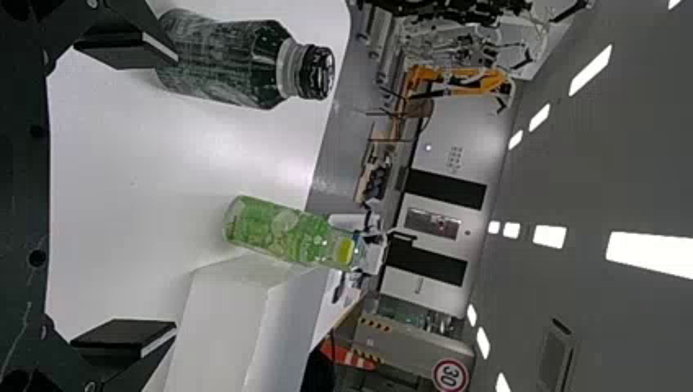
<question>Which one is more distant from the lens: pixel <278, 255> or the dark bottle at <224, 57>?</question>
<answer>Pixel <278, 255> is the more distant one.</answer>
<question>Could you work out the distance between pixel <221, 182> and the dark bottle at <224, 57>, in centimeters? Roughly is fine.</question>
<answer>Looks like 18 centimeters.</answer>
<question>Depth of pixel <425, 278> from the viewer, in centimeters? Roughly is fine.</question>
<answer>About 898 centimeters.</answer>
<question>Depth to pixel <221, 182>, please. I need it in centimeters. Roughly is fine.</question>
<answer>I'd estimate 39 centimeters.</answer>
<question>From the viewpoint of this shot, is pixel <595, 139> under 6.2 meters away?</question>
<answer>Yes.</answer>
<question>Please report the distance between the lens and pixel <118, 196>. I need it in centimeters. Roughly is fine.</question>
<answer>That's 26 centimeters.</answer>
